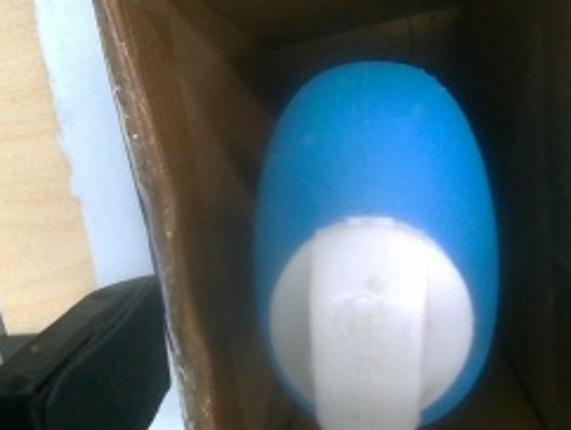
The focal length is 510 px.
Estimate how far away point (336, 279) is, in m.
0.080
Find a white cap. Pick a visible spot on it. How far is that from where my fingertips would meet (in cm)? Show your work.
Where the fingertips would meet: at (374, 299), depth ≈ 11.4 cm
White cap: at (369, 298), depth ≈ 7.8 cm
Forward = object depth - fingertip depth = 7.8 - 11.4 = -3.6 cm
Right of the fingertips ≈ -0.4 cm
Down from the fingertips ≈ -0.2 cm
Total distance = √(forward² + right² + down²) = √((-3.6)² + (-0.4)² + (-0.2)²) = 3.6 cm
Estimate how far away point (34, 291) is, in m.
0.329
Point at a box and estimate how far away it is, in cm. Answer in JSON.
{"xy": [218, 46], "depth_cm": 16.5}
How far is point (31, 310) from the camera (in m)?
0.333
